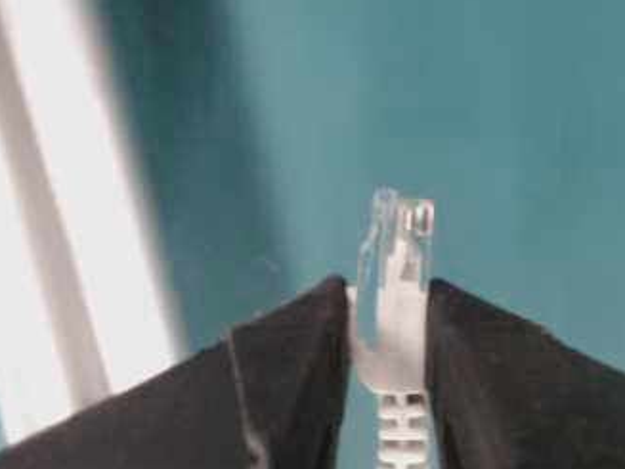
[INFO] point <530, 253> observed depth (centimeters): 23.5
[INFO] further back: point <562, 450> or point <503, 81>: point <503, 81>
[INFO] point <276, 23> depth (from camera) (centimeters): 22.5
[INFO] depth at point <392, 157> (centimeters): 23.0
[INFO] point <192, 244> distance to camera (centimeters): 22.7
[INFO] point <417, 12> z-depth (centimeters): 22.8
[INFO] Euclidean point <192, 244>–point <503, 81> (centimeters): 6.5
